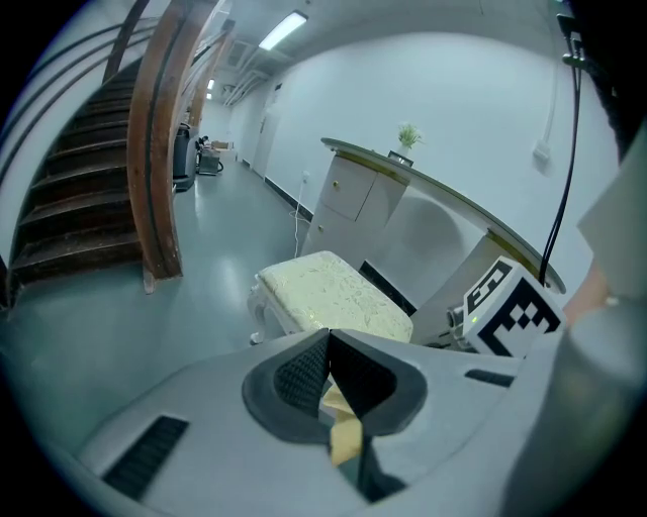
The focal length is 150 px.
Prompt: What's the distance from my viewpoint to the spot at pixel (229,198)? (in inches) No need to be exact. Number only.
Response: 59

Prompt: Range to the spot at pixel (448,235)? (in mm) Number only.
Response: 772

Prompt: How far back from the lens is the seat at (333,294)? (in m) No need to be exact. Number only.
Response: 0.33

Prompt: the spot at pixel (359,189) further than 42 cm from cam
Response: yes

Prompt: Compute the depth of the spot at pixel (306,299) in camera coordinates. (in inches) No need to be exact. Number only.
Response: 12

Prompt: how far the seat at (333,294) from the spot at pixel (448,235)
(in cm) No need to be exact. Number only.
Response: 88

